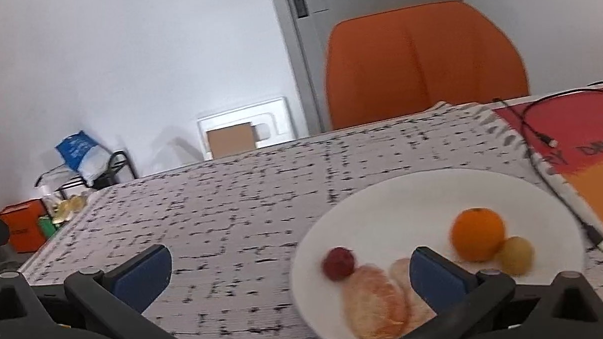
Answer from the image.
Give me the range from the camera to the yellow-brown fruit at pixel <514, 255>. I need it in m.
0.213

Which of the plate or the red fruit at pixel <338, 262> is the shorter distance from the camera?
red fruit

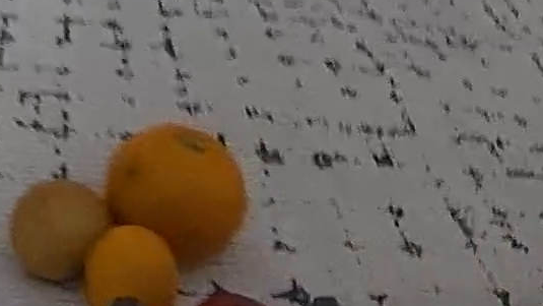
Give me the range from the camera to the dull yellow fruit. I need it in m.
0.182

